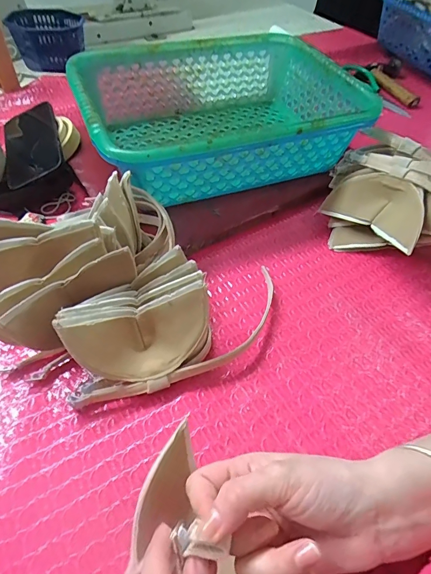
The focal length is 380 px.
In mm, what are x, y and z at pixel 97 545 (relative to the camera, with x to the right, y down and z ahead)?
(-85, 186, 271)

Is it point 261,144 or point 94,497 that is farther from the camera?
point 261,144

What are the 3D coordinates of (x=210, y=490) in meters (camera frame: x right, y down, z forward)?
(-0.003, 0.115, 0.213)

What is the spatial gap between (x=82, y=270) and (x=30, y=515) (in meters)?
0.194

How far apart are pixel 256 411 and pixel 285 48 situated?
0.568 meters

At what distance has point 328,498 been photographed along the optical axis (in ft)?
0.626

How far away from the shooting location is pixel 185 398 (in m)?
0.342

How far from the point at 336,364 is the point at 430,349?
10.3 cm

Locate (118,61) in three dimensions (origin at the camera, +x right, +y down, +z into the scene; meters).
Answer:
(-0.140, -0.325, 0.541)

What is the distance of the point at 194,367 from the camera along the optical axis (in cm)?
34.2

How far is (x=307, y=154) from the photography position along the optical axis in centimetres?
48.7

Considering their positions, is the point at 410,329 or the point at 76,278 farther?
the point at 410,329

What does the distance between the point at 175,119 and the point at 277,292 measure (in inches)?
13.71

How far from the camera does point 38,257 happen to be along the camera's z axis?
354 millimetres

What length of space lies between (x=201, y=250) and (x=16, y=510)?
308 mm

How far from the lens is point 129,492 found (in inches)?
11.49

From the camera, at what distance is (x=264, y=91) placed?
2.123ft

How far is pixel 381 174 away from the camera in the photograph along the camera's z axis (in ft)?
1.471

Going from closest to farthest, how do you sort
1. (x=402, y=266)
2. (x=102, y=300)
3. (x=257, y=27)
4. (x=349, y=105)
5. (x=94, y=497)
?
(x=94, y=497), (x=102, y=300), (x=402, y=266), (x=349, y=105), (x=257, y=27)

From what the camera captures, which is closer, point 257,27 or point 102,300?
point 102,300

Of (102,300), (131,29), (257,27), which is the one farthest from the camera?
(257,27)

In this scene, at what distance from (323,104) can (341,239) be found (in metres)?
0.225

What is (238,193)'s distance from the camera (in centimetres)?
50.1
